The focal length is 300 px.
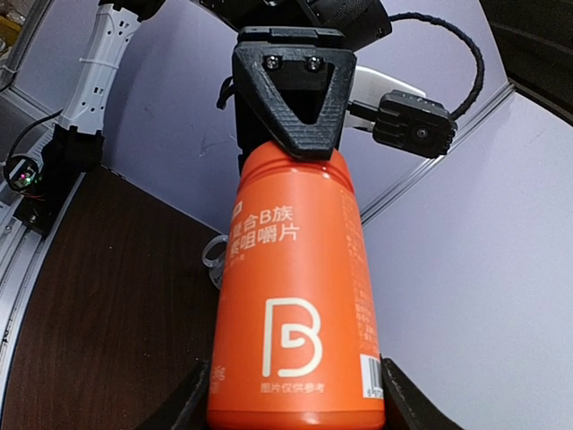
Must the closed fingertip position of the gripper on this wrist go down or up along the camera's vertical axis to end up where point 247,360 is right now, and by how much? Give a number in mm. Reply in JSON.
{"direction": "up", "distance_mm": 18}

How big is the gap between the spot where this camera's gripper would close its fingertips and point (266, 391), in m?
0.034

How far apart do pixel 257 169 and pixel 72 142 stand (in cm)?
39.7

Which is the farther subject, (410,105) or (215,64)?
(215,64)

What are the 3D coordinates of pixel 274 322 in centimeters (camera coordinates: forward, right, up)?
(7.3, -0.4, -2.7)

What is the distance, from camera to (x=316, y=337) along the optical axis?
71 millimetres

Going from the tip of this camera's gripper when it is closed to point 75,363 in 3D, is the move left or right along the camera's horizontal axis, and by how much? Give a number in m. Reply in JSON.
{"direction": "left", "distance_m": 0.284}

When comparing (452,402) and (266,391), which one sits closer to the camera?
(266,391)

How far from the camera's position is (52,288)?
335mm

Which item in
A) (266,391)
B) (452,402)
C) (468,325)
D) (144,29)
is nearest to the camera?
(266,391)

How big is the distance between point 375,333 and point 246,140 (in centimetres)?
14.4

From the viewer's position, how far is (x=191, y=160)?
699mm

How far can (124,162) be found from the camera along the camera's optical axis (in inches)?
25.50

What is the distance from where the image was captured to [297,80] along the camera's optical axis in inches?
5.77

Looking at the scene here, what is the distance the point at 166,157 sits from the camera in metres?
0.674

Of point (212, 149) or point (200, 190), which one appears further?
point (200, 190)

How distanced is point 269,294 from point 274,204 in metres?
0.031

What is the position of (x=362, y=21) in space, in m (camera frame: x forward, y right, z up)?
(0.204, 0.057, 0.151)

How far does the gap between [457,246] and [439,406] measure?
0.402 metres

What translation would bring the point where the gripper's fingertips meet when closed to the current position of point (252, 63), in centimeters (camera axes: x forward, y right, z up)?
(4.1, -2.0, 12.6)

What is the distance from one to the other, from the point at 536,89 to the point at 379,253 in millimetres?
2598

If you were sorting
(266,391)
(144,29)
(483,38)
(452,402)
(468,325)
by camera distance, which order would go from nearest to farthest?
(266,391), (144,29), (452,402), (468,325), (483,38)

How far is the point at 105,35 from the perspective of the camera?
323mm

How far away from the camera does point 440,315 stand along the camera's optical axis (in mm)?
655

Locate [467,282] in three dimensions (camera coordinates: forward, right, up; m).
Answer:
(0.643, 0.433, -0.170)

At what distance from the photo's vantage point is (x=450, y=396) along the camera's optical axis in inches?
20.86

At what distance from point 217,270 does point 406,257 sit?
1.684 ft
